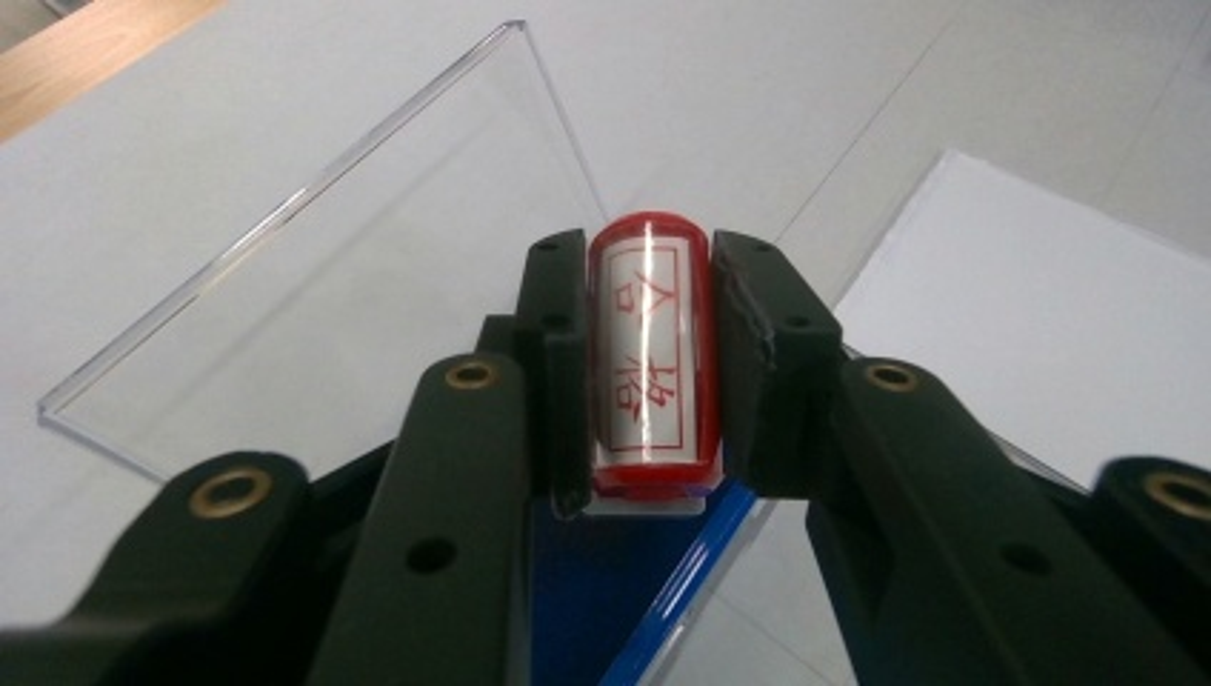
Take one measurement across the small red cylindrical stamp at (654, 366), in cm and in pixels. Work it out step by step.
True size ≈ 4.9 cm
Edge pixels: (650, 212), (658, 498)
Size in pixels = √((658 - 650)² + (498 - 212)²) = 286 px
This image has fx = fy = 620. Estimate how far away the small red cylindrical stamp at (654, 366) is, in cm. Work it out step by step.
Distance = focal length × true size / size in pixels = 620 × 4.9 / 286 = 10.6 cm
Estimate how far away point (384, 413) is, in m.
0.21
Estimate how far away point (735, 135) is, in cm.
26.0
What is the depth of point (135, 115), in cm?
27.7
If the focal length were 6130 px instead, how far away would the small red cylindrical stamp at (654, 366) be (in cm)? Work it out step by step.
Distance = focal length × true size / size in pixels = 6130 × 4.9 / 286 = 105.0 cm
